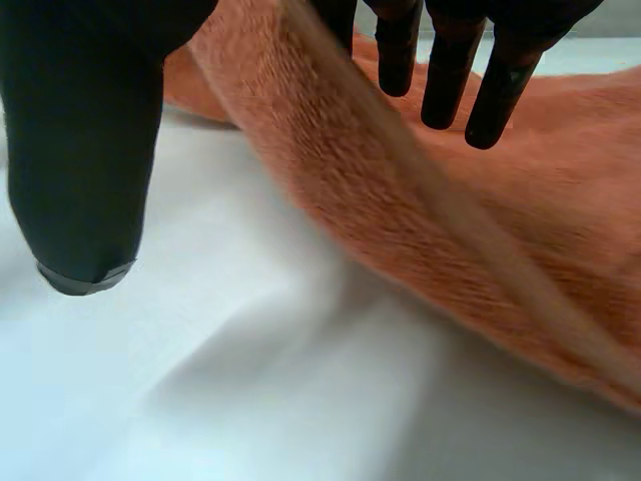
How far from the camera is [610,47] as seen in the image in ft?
1.682
